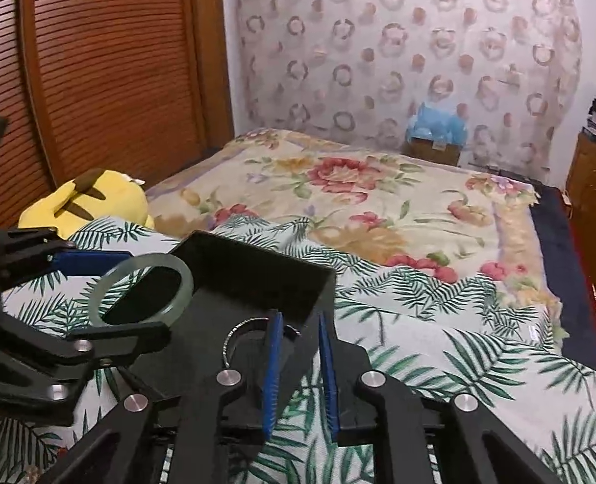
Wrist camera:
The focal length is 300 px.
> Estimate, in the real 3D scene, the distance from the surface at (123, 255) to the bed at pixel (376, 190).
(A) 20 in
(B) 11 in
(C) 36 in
C
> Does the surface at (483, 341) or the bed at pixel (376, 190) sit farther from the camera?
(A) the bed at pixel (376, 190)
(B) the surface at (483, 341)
A
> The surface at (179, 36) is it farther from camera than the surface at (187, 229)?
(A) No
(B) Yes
B
